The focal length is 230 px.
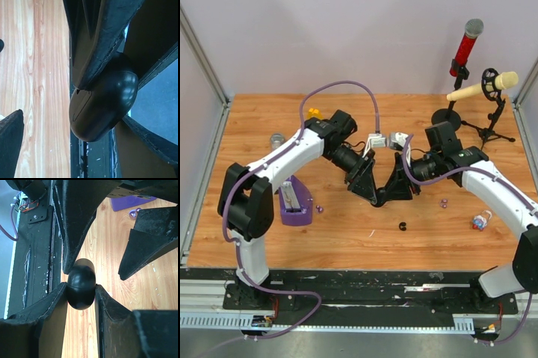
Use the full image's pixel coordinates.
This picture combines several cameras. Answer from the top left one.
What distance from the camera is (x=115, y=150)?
432 millimetres

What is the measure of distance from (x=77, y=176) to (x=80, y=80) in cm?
29.7

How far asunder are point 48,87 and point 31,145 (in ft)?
0.291

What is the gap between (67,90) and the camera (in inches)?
14.53

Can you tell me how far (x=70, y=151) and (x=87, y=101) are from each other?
0.259m

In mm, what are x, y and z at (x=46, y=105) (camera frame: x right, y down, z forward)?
(-65, 26, 336)

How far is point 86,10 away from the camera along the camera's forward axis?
97 millimetres

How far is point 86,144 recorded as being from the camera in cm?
39.3

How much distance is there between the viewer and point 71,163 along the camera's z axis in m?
0.365

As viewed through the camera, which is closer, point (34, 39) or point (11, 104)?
point (11, 104)

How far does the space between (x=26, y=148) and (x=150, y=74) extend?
9.40 inches

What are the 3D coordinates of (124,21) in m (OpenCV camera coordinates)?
(0.013, -0.025, 0.084)

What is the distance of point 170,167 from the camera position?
0.230 feet

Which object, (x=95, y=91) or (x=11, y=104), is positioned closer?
(x=95, y=91)

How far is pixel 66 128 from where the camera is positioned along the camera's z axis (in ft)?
1.182

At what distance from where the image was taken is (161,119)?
57.3 cm

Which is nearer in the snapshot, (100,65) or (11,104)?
(100,65)

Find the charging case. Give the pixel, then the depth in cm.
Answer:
(103, 101), 11.6 cm
